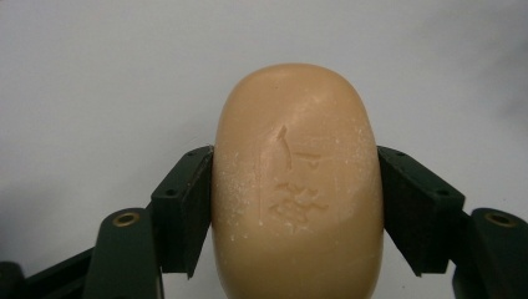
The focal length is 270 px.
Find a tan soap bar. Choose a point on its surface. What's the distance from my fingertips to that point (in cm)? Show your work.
Where the fingertips would meet: pixel (287, 167), depth ≈ 11.4 cm
Tan soap bar: pixel (298, 208), depth ≈ 7.3 cm
Forward = object depth − fingertip depth = 7.3 − 11.4 = -4.1 cm
Right of the fingertips ≈ 0.0 cm
Down from the fingertips ≈ 0.8 cm
Distance = √(forward² + right² + down²) = √((-4.1)² + 0.0² + 0.8²) = 4.2 cm
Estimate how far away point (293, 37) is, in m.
0.237
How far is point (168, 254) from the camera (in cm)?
6.9
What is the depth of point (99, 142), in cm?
18.5
